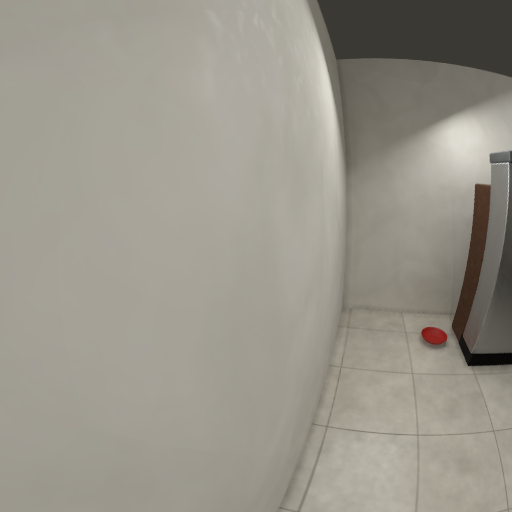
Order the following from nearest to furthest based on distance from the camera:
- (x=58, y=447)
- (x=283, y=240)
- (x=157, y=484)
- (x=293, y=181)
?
(x=58, y=447) < (x=157, y=484) < (x=283, y=240) < (x=293, y=181)

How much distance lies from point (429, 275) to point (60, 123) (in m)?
2.862

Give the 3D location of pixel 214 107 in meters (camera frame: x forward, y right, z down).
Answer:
(0.212, -0.040, -0.144)

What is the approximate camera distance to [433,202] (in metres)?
1.989

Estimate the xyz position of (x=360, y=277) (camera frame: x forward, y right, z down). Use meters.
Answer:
(2.520, 1.117, 0.230)

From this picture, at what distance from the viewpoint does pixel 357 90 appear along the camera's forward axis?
6.402 ft

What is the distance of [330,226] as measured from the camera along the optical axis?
1.084 meters

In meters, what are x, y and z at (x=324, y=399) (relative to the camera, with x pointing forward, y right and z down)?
(1.493, 0.472, 0.989)

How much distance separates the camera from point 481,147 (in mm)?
1589

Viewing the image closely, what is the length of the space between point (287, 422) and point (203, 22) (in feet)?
2.827

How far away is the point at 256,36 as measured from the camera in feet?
0.911

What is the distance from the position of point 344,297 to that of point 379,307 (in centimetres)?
42.3

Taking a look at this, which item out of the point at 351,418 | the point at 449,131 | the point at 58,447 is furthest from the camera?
the point at 449,131

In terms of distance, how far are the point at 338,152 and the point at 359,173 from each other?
3.004 ft

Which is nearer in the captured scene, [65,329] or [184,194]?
[65,329]

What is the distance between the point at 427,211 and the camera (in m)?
2.040

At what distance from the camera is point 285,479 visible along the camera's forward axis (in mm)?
779

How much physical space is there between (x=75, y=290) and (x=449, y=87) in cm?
296.4

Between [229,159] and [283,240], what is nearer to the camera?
[229,159]

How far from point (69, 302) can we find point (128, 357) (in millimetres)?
58

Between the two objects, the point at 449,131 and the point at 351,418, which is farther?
the point at 449,131

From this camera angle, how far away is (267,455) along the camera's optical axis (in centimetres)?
46.7

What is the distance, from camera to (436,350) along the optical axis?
1727 mm
